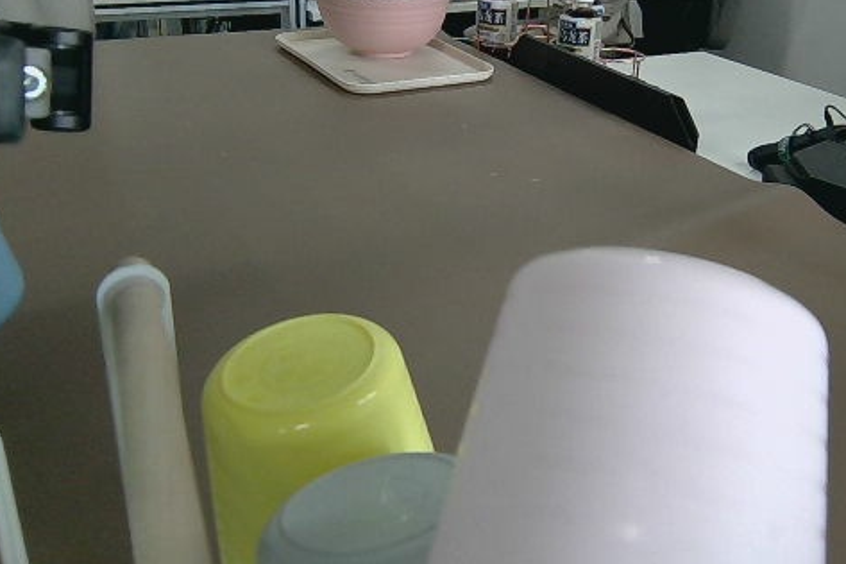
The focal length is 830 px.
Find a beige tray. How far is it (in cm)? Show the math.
Pixel: (440, 63)
Edge pixels: (299, 58), (490, 73)
Size in pixels = √((490 - 299)² + (73 - 58)²) = 192 px
Real size ≈ 26.2 cm
Depth = focal length · real size / size in pixels = 830 · 26.2 / 192 = 113.3 cm
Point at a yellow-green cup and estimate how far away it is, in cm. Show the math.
Pixel: (310, 398)
Edge pixels: (214, 504), (395, 342)
Size in pixels = √((395 - 214)² + (504 - 342)²) = 243 px
Real size ≈ 6.7 cm
Depth = focal length · real size / size in pixels = 830 · 6.7 / 243 = 22.9 cm
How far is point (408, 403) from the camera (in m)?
0.24
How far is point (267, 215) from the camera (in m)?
0.69
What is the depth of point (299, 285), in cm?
59.0
